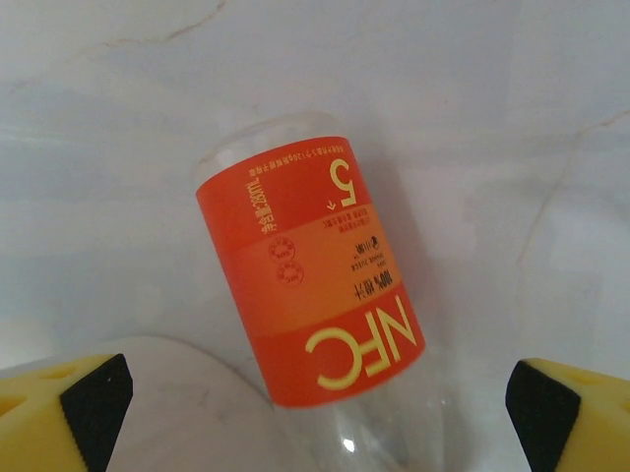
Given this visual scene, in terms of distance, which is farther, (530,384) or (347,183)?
(347,183)

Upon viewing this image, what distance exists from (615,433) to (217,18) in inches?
8.19

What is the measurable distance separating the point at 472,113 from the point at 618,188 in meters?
0.053

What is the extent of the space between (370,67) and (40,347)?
0.914 ft

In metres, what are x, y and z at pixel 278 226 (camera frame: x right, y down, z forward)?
(-0.010, -0.003, 0.114)

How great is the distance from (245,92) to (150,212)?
86 mm

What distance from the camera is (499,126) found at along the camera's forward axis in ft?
0.456

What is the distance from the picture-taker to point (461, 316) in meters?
0.149

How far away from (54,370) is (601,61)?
0.584 ft

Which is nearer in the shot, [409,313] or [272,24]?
[409,313]

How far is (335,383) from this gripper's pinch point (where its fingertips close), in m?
0.020

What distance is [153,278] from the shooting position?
8.46 inches

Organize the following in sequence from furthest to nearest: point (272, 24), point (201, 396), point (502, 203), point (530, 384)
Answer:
point (201, 396), point (272, 24), point (502, 203), point (530, 384)

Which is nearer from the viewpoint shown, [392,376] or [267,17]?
[392,376]

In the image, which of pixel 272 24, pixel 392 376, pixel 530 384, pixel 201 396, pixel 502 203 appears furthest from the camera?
pixel 201 396

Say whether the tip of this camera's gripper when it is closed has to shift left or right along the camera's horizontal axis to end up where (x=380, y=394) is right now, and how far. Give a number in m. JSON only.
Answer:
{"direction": "right", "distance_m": 0.019}

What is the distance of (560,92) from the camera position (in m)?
0.131

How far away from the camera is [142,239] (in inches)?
8.53

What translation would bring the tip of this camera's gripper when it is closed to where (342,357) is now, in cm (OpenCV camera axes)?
(0.7, 0.1, 1.7)

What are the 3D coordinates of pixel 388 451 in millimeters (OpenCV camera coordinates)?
(24, 68, 121)

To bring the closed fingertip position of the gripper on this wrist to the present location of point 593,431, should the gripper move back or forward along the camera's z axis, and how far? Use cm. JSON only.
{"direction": "back", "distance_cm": 2.7}

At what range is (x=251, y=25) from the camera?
0.178m

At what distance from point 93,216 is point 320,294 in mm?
184

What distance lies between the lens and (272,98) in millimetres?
176

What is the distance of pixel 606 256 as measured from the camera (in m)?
0.128

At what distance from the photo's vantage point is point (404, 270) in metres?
0.157

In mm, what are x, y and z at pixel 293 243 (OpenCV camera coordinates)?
(-6, 2, 113)
